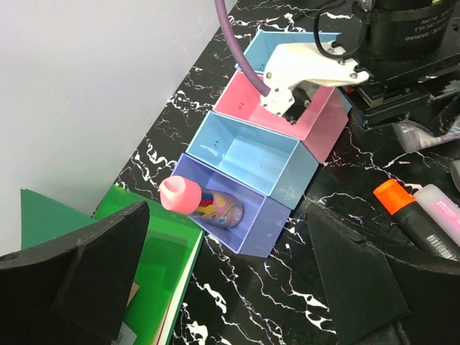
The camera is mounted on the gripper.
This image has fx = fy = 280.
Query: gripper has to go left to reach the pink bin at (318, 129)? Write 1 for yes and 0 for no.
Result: 0
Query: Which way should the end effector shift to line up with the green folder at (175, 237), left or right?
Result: Left, that's it.
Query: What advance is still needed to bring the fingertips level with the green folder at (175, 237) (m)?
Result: Roughly 0.143 meters ahead of the tips.
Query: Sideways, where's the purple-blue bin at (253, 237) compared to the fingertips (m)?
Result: Close to 0.027 meters right.
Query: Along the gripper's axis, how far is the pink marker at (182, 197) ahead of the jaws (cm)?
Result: Around 10.4 centimeters to go.
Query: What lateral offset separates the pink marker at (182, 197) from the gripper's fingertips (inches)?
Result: Roughly 2.1 inches left.
